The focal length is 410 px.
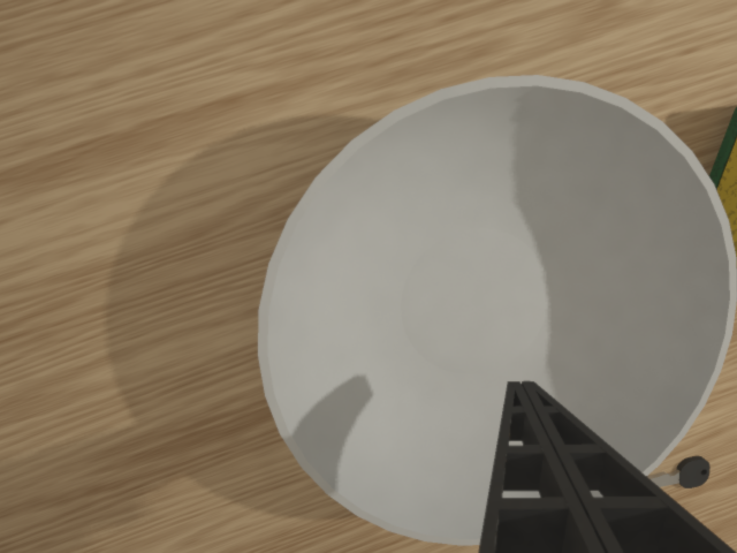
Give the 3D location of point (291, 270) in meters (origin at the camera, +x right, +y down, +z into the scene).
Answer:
(-0.025, -0.002, 0.142)

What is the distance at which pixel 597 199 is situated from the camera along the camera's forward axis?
0.16 meters

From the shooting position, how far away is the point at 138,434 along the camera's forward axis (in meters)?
0.20

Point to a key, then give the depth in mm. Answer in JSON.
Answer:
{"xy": [685, 474], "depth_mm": 214}

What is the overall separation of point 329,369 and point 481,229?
8.7 cm

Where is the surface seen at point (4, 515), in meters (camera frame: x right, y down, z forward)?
(-0.161, 0.107, 0.201)

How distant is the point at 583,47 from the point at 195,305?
193 millimetres

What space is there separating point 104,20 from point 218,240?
0.08 metres

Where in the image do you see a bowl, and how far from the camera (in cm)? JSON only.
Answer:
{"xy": [491, 294], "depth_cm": 18.2}

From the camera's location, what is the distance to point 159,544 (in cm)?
21.0

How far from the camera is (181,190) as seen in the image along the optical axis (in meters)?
0.17

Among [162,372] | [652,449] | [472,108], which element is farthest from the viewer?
[162,372]

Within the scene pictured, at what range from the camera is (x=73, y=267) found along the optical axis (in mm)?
176

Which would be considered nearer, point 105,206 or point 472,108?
point 472,108

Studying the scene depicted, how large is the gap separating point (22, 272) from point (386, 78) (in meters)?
0.16

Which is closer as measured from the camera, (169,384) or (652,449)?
(652,449)

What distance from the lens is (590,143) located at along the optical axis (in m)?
0.14

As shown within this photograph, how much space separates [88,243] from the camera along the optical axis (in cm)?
17.4

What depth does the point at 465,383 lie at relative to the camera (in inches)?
7.54
